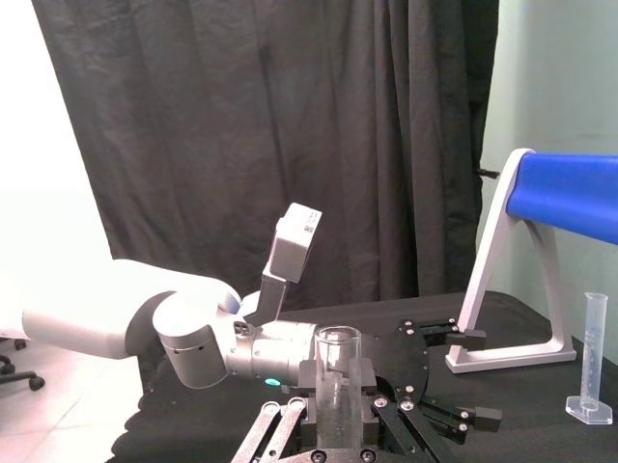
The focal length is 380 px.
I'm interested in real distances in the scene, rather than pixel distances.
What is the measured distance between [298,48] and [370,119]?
0.966ft

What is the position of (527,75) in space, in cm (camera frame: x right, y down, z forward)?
(57.4, -43.3, 100.7)

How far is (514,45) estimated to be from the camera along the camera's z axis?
104.9cm

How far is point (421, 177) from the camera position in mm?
823

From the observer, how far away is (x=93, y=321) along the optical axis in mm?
365

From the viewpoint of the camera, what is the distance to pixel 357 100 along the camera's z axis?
40.41 inches

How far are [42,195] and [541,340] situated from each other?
5.476ft

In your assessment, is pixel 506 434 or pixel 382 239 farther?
pixel 382 239

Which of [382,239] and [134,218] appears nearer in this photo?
[382,239]

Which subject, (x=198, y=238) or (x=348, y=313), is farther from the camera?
(x=198, y=238)

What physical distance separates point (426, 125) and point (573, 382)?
21.15 inches

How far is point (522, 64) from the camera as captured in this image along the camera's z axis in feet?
3.35

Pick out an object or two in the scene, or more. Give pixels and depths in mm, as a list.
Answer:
- tube (338, 381): 143 mm

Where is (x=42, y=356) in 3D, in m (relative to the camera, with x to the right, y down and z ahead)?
(-1.462, 0.643, 2.034)

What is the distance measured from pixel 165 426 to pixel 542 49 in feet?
3.71

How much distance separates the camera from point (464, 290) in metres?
0.85

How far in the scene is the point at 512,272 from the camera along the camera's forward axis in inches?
46.90

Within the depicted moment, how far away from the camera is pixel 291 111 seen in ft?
3.65
